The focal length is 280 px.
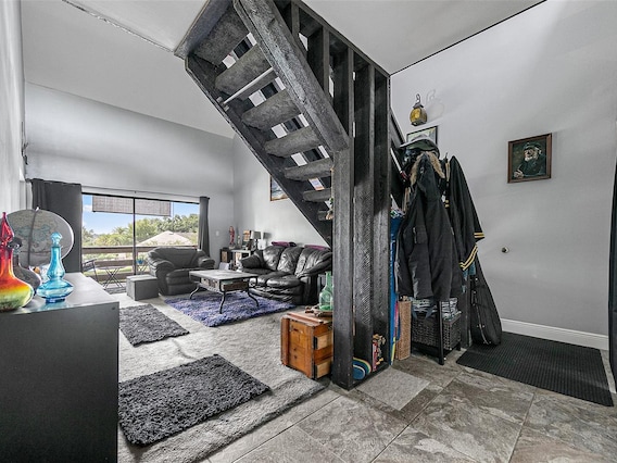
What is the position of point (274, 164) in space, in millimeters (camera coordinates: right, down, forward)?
(-348, -682, 2864)

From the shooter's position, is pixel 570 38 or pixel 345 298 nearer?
pixel 345 298

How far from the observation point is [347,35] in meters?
3.16

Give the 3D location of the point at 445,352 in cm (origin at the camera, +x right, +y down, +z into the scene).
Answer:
(130, 115, 262)

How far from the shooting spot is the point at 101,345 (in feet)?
3.74

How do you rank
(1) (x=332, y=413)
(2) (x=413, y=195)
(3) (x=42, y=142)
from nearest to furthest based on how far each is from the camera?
1. (1) (x=332, y=413)
2. (2) (x=413, y=195)
3. (3) (x=42, y=142)

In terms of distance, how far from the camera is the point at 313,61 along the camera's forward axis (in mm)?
1999

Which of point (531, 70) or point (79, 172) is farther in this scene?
point (79, 172)

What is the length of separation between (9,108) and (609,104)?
202 inches

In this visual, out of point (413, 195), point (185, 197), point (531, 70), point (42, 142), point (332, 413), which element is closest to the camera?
point (332, 413)

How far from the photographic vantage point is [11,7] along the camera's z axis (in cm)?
224

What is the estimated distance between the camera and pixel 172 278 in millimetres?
5209

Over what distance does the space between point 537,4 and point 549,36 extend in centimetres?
35

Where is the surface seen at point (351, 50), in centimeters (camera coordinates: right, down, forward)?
(33, -138, 213)

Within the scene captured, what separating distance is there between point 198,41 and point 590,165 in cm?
378

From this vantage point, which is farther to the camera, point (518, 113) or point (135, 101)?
point (135, 101)

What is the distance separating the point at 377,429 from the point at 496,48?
4.10 metres

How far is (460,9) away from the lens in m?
2.74

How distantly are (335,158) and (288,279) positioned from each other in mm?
2919

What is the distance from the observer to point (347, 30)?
3061 mm

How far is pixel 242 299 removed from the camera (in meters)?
4.74

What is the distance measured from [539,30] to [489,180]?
64.0 inches

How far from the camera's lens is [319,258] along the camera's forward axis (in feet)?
16.4
